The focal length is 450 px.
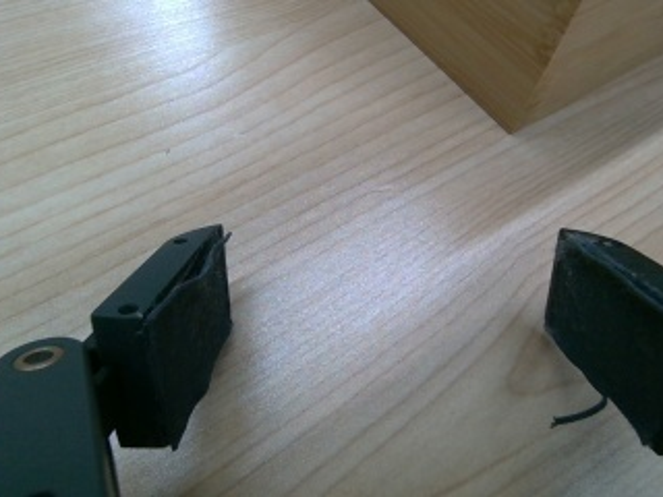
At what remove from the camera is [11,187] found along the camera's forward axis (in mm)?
123

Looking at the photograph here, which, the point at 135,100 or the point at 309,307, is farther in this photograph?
the point at 135,100

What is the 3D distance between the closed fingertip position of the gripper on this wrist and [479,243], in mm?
28

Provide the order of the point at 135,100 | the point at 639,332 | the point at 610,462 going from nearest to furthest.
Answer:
1. the point at 639,332
2. the point at 610,462
3. the point at 135,100

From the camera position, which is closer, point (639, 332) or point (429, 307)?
point (639, 332)

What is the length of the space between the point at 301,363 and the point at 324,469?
2.3 cm

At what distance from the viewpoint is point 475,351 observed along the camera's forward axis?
0.10 metres

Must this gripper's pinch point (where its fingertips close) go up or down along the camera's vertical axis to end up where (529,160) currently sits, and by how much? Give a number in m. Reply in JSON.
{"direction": "up", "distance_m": 0.033}

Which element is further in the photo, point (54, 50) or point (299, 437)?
point (54, 50)

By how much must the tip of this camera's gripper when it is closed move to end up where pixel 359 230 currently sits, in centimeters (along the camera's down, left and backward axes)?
(-1.2, 0.5, -0.5)

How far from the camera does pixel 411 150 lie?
0.13 meters

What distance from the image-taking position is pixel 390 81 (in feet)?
0.47

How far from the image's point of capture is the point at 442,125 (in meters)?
0.14

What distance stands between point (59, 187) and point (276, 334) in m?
0.07

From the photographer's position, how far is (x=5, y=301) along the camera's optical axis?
0.357 feet

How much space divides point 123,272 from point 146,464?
0.04 metres

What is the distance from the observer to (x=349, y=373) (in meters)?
0.10

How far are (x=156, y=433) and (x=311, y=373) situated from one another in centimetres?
3.9

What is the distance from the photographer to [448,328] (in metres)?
0.11

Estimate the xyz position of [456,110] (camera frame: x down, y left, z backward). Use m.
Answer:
(-0.043, -0.039, -0.138)

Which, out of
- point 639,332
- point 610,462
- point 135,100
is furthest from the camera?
point 135,100

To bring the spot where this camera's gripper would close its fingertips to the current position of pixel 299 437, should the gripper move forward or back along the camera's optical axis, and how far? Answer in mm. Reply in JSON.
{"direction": "back", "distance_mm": 18}

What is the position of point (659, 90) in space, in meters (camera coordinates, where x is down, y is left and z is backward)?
(-0.052, -0.108, -0.143)

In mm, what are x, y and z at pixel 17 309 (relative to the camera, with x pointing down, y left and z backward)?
(15, 74, -108)

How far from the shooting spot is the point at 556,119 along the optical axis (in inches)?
5.39

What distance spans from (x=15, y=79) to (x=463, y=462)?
0.17 metres

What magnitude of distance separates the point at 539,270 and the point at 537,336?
0.02 meters
